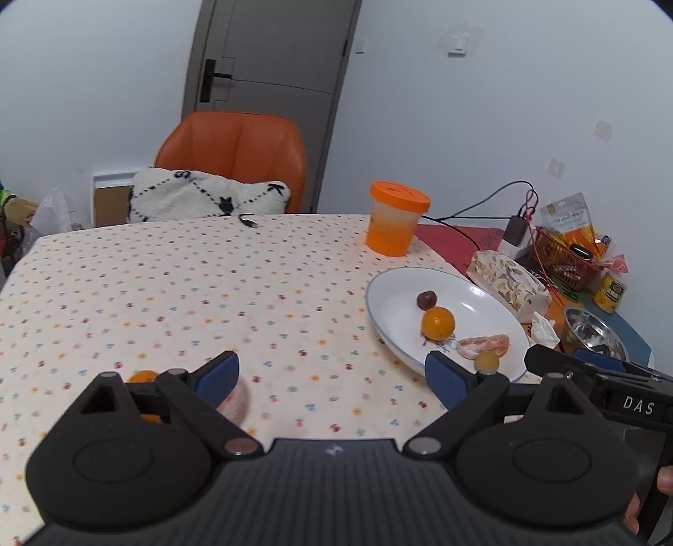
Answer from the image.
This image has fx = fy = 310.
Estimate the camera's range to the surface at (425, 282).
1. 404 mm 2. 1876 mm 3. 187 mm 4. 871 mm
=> 1
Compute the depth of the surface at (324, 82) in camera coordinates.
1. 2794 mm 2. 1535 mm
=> 2
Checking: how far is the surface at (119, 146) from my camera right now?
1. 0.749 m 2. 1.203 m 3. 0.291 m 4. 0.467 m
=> 2
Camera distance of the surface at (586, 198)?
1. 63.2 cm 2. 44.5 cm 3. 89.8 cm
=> 1
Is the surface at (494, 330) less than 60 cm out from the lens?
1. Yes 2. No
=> 1
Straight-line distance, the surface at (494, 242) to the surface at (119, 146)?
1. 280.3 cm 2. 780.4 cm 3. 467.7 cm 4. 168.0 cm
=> 4
